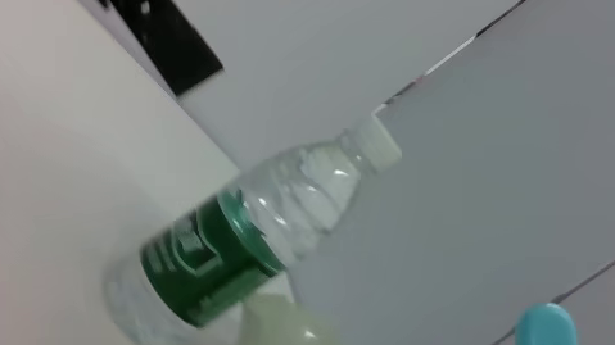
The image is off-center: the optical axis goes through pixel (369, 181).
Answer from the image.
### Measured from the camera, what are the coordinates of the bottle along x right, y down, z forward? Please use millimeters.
(-54, 20, 414)

